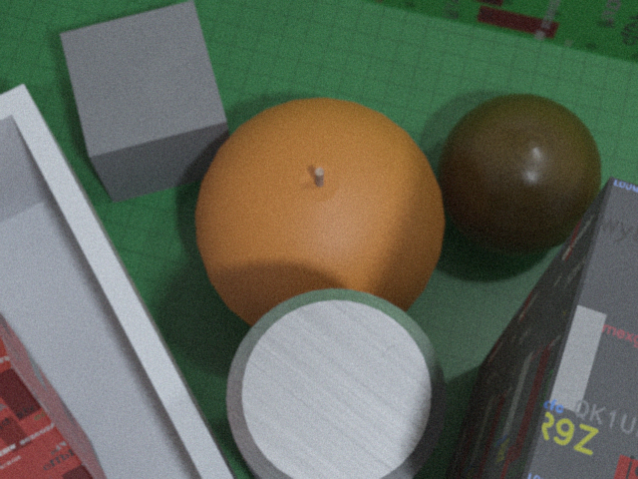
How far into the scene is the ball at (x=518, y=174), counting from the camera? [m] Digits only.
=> 0.374
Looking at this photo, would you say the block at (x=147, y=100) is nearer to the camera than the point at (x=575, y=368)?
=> No.
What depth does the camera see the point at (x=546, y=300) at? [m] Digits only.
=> 0.265
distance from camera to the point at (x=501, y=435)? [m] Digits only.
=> 0.264
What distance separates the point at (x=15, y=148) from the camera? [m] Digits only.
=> 0.379
